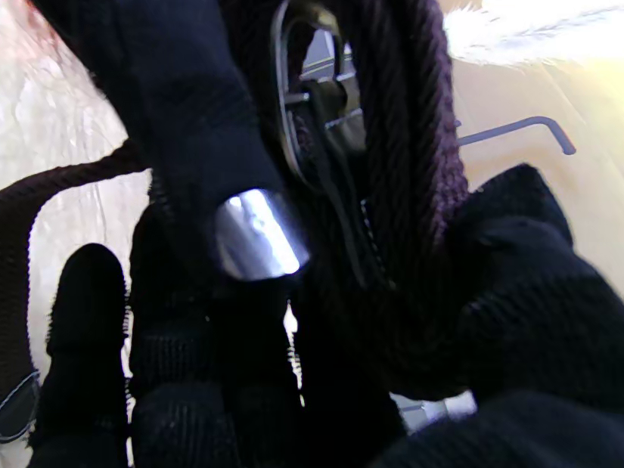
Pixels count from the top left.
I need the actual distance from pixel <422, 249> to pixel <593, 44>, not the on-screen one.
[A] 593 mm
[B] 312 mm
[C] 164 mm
A
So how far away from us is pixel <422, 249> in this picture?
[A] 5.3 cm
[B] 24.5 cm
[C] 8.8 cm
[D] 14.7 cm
C
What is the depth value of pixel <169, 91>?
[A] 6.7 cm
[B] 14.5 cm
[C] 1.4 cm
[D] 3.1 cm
A
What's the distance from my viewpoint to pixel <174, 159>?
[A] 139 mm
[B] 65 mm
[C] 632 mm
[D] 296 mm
B
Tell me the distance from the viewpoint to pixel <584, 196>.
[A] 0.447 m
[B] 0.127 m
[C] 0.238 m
A
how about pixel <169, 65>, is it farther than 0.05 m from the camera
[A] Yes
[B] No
A
